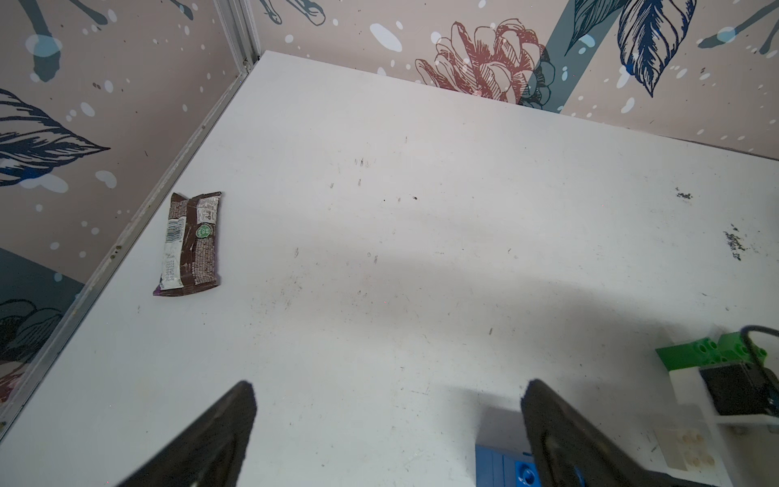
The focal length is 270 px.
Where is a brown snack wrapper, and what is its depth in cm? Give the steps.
Location: (188, 276)
Opposite edges: (185, 294), (188, 198)
Size in the image = √((188 − 185)² + (294 − 198)²) = 96 px
Real size ≈ 11.3 cm
Distance from the camera = focal length × real size ÷ size in the image = 270 × 11.3 ÷ 96 = 31.8 cm
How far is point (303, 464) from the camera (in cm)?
24.6
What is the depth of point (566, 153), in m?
0.478
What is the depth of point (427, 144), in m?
0.453
